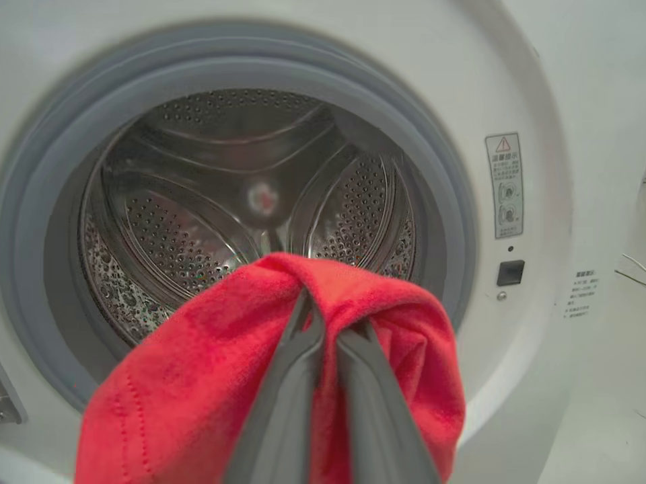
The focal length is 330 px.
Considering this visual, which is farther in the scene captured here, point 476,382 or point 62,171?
point 476,382

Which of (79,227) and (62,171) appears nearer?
(62,171)

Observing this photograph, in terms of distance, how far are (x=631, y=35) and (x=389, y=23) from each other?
0.535 ft

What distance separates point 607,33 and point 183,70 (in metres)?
0.263

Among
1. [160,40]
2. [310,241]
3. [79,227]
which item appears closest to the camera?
[160,40]

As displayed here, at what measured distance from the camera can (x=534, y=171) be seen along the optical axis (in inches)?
9.23

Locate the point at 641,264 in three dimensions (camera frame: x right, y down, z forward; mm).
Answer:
(1369, 94, 1317)

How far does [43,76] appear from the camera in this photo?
180mm

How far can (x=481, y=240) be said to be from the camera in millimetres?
252

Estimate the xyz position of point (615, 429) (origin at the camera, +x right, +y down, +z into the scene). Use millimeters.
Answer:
(620, 398, 630)

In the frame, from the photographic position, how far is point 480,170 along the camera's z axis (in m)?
0.231

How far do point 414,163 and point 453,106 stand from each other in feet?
0.140

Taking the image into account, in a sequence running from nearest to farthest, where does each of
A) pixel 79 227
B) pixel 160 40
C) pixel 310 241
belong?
pixel 160 40 → pixel 79 227 → pixel 310 241

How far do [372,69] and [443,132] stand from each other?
0.060 m

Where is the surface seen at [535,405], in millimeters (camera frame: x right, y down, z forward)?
(216, 167, 313)

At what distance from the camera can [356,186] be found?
59.3cm

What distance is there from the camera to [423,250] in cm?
27.9

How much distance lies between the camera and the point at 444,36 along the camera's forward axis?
19.5 centimetres

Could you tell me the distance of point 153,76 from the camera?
0.190 metres

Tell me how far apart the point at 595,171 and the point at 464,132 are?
102 mm

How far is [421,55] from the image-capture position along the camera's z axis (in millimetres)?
198

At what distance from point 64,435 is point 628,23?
0.508 meters
